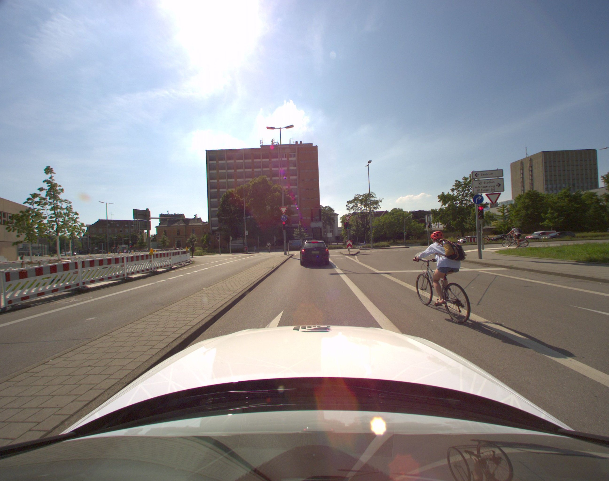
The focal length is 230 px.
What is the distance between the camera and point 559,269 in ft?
28.9

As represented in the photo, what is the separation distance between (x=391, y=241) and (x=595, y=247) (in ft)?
135

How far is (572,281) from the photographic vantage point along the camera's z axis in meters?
7.32

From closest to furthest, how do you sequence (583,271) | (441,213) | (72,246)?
(583,271), (441,213), (72,246)

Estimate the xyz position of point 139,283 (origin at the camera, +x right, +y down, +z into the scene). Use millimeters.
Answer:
(-7077, 1834, 9553)

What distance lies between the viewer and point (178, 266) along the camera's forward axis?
51.4 ft

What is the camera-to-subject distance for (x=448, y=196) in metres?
52.8

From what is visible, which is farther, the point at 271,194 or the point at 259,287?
the point at 271,194

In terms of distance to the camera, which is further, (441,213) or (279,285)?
(441,213)

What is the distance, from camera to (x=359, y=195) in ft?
251

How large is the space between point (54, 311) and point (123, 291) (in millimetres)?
2163

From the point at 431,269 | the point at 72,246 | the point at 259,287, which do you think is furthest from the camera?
the point at 72,246

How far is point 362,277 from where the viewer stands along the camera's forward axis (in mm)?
9004

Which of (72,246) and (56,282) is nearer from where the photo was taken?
(56,282)

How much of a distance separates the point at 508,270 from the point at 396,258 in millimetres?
7037

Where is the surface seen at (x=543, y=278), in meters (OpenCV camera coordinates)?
(8.21, 1.35, 7.98)

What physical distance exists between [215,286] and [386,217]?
49492 millimetres

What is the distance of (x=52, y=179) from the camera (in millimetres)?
12058

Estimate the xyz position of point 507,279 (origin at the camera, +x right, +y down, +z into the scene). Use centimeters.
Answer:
(682, 137, 780)

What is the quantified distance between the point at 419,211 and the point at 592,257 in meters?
75.0

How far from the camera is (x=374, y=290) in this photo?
21.7 ft

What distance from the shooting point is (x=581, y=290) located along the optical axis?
6.12 meters

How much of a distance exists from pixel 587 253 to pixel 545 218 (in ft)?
185
